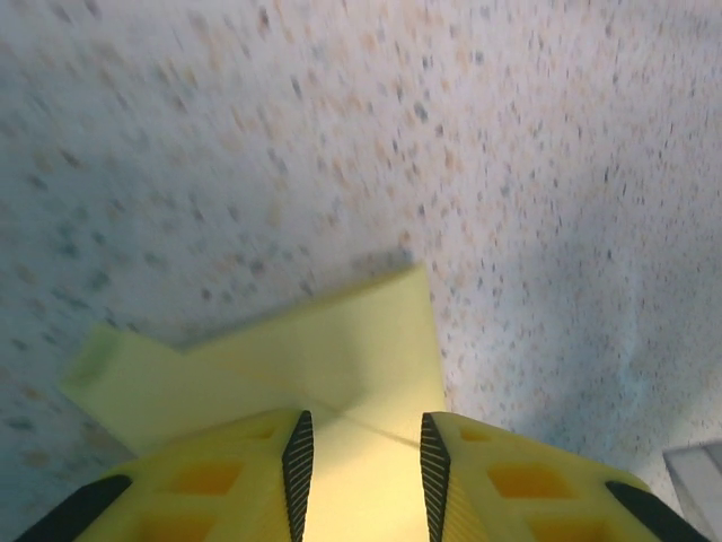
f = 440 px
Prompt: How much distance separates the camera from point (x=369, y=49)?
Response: Approx. 10.3 cm

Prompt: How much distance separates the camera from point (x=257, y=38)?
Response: Approx. 8.8 cm

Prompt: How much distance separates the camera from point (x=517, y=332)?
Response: Approx. 14.7 cm

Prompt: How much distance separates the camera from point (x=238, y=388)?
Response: Approx. 8.8 cm

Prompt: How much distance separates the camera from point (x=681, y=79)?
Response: Approx. 20.1 cm

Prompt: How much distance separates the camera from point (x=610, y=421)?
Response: Approx. 19.4 cm

